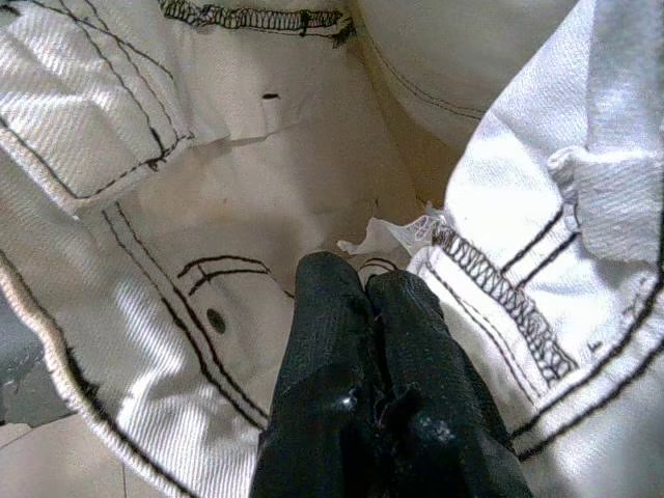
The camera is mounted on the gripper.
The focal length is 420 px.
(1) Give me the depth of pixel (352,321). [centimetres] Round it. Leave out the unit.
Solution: 7
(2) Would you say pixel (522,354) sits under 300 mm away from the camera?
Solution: yes
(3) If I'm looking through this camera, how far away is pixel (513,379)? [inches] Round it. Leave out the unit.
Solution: 4
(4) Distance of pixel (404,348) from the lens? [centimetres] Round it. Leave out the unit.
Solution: 7
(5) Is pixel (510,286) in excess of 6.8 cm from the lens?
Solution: yes
